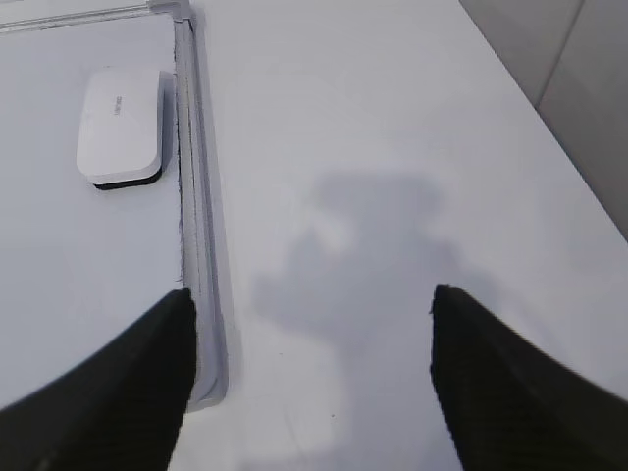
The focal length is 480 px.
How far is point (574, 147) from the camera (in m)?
0.746
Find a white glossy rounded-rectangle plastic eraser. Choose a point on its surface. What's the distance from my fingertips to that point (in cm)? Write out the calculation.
Where the fingertips would meet: at (311, 318), depth ≈ 12.1 cm
White glossy rounded-rectangle plastic eraser: at (119, 151), depth ≈ 38.0 cm
Forward = object depth − fingertip depth = 38.0 − 12.1 = 25.9 cm
Right of the fingertips ≈ -15.4 cm
Down from the fingertips ≈ -7.7 cm
Total distance = √(forward² + right² + down²) = √(25.9² + (-15.4)² + (-7.7)²) = 31.1 cm
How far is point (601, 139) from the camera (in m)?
0.681
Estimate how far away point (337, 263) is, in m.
0.355
